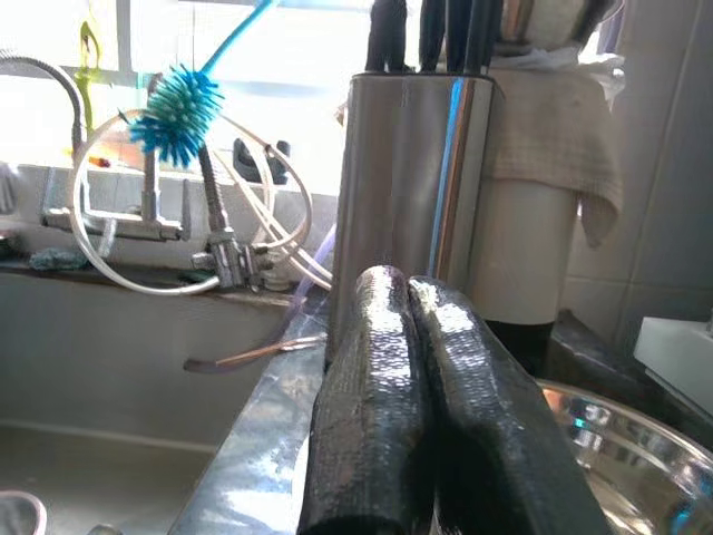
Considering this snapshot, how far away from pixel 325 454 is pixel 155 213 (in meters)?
0.563

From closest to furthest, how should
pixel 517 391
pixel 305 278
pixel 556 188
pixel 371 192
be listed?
pixel 517 391, pixel 371 192, pixel 556 188, pixel 305 278

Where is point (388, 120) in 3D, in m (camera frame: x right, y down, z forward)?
(0.024, -0.100, 0.313)

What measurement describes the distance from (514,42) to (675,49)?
27.5 centimetres

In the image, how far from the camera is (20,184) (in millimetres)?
602

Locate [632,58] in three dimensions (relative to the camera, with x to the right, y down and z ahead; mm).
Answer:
(335, -244, 522)

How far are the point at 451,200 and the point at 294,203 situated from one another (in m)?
0.316

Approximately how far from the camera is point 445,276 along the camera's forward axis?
0.321 metres

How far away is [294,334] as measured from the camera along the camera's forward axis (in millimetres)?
441

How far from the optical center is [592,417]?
0.222 m

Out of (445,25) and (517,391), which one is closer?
(517,391)

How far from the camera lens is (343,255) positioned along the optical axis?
0.351 metres

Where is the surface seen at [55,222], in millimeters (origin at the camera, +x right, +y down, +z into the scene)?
(-386, -50, 560)

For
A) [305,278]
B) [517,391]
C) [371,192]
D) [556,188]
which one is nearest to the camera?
[517,391]

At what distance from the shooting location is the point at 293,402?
1.055ft

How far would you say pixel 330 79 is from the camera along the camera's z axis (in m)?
0.569

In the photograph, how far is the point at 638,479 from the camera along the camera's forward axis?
200 mm

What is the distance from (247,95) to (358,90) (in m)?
0.304

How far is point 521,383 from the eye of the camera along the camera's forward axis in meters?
0.062

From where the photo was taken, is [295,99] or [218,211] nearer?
[218,211]

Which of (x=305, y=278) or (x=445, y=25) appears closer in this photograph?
(x=445, y=25)

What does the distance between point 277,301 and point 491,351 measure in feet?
1.641

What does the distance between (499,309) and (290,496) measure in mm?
277
